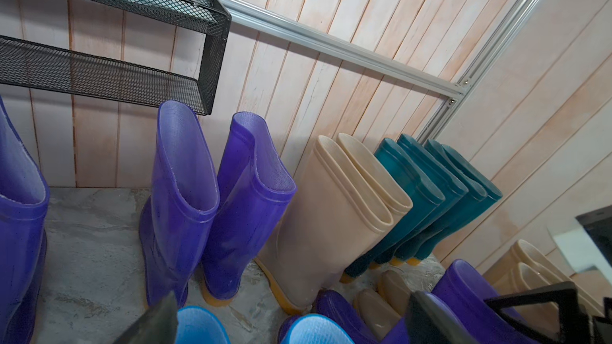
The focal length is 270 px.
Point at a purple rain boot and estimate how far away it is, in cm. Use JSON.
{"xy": [257, 185], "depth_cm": 28.8}
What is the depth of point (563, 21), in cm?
61.8
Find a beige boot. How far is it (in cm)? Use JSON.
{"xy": [337, 219], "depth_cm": 36.0}
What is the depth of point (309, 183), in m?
0.402
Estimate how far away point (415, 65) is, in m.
0.689
